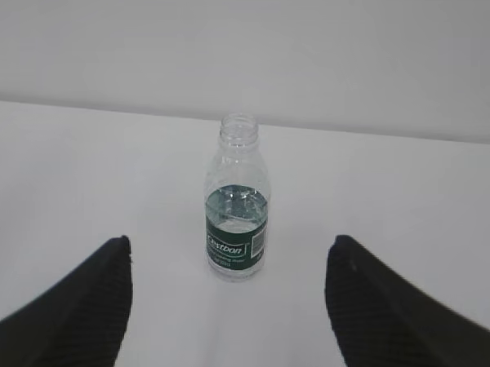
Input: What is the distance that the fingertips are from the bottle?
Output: It's 8.0 inches.
